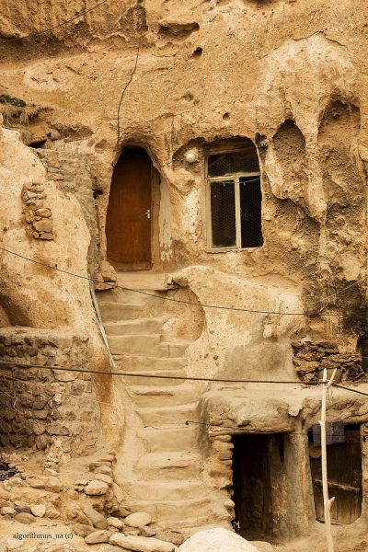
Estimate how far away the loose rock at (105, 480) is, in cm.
1263.3
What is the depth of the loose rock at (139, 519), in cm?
1237.5
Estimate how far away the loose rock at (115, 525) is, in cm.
1210.2
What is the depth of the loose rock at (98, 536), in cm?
1125.0
